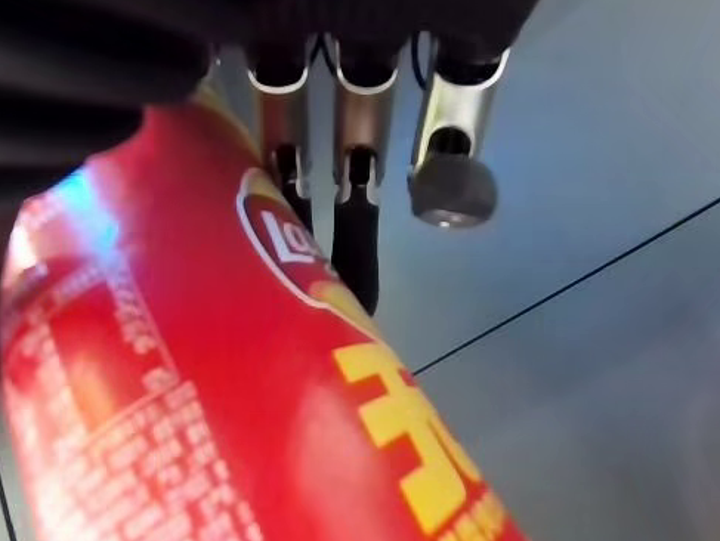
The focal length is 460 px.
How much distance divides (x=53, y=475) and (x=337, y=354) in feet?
0.146

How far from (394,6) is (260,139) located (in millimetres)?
59

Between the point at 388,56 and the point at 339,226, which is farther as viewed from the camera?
the point at 339,226

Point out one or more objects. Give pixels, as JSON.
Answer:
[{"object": "red can", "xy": [164, 479]}]

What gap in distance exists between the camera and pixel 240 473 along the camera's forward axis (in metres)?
0.061

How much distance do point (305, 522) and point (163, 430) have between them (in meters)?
0.023

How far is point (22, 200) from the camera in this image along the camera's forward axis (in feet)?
0.182

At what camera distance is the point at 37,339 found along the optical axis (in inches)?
2.79

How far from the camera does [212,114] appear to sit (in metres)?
0.095

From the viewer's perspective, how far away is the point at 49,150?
50 millimetres

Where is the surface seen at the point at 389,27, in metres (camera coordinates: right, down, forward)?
(0.004, -0.036, 0.070)

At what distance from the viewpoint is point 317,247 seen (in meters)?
0.092

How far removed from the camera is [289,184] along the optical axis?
0.125 meters

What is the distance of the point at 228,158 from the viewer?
0.090 m

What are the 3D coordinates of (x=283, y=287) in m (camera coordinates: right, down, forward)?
(-0.013, 0.003, 0.076)

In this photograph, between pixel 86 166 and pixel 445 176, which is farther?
pixel 445 176

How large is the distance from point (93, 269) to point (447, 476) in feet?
0.209

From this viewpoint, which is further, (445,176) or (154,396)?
(445,176)
